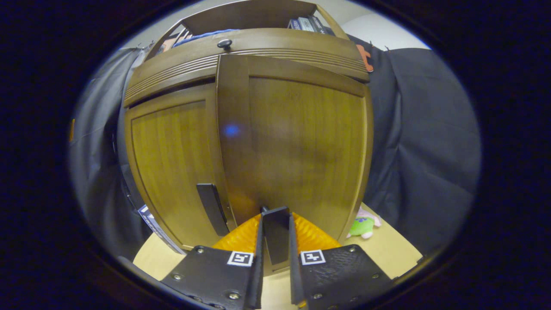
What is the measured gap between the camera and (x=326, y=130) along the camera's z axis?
0.19 m

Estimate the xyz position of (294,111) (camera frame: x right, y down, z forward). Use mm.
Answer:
(24, -68, 167)

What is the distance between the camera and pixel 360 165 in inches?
9.28

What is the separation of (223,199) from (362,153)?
0.906 ft

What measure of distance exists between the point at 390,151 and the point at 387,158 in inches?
2.23

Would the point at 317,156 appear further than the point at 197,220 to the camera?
No

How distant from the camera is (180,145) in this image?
0.19 metres

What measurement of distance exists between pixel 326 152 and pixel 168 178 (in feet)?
0.96

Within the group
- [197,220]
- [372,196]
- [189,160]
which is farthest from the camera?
[372,196]

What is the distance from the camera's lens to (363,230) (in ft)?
1.28

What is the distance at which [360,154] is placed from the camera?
0.23 m

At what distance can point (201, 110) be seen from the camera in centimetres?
17.7

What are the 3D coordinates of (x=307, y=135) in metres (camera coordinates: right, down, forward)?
(0.043, -0.035, 0.182)

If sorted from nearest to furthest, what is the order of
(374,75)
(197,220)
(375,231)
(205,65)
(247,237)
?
(247,237) → (205,65) → (197,220) → (375,231) → (374,75)

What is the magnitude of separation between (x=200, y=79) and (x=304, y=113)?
0.557ft

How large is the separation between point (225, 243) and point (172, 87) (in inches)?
10.14

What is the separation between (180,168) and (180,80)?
0.17 m

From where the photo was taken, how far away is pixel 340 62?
16.6 centimetres

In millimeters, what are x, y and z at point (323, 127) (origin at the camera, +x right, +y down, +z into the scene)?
(69, -51, 187)

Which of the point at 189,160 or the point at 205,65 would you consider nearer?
the point at 205,65

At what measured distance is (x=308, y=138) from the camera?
18.4cm

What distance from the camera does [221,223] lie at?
8.30 inches

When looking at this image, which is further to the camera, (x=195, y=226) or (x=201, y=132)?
(x=195, y=226)
